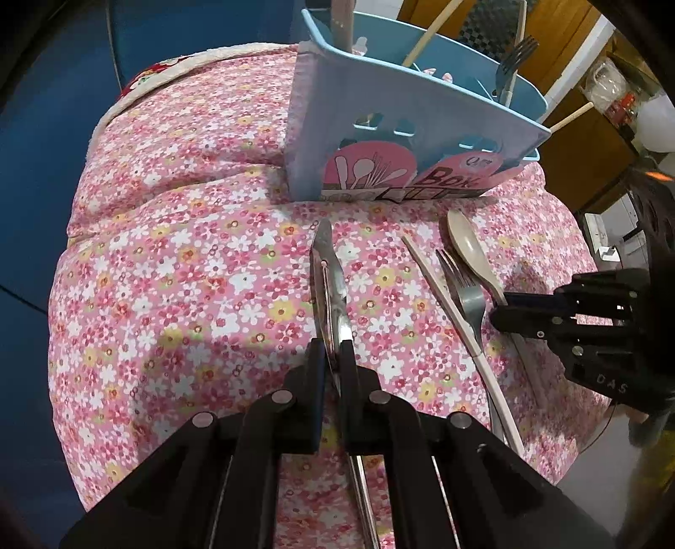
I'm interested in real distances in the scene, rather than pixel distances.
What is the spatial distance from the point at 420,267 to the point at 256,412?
4.95 inches

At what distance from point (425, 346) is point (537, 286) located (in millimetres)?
134

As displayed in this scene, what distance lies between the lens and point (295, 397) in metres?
0.08

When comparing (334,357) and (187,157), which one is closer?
(334,357)

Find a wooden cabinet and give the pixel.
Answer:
(590,139)

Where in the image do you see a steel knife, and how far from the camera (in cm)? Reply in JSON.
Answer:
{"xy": [327, 278], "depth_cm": 13.4}

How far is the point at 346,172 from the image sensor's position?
0.431 ft

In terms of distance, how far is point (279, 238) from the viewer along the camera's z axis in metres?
0.14

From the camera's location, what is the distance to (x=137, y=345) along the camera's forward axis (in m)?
0.10

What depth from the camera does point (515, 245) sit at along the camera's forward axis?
0.18 m

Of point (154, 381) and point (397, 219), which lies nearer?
point (154, 381)

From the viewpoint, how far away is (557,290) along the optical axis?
13.1 cm

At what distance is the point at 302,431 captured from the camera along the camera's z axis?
0.07 meters

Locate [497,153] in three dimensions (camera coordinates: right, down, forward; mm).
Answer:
(98, -78, 122)

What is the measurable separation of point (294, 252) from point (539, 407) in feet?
0.69

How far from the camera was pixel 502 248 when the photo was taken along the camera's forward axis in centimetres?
18.1

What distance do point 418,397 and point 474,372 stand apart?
4.4 cm

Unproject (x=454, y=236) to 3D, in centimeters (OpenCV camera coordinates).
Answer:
(7.7, -3.0, 15.7)

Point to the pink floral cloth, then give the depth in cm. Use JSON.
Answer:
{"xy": [190, 262], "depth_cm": 12.7}

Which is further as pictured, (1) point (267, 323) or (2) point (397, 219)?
(2) point (397, 219)
